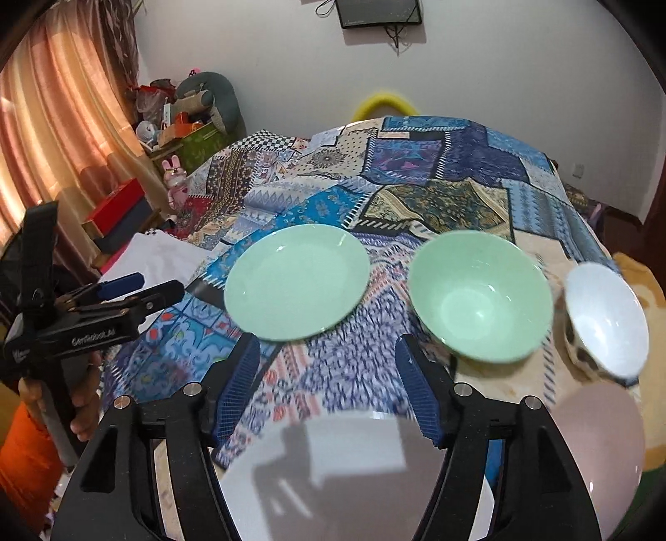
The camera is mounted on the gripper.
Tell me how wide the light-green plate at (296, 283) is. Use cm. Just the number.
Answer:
18.2
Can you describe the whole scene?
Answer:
The photo shows an indoor room with a plain light wall, shiny orange-toned curtains on the left and a surface covered by a colourful patchwork cloth. Green, white and pinkish dishes sit on the cloth, and a pile of assorted items, including a pink bunny figure, is near the curtains. Black gripper jaws with blue ribbed pads reach in from the bottom, while a hand in an orange sleeve holds a similar device at the left.
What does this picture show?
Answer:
Several plates and bowls are laid out on a patchwork-patterned cloth, with black gripper jaws in the foreground and another gripper held by a hand at the left.
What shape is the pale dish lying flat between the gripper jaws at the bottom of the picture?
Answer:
Round
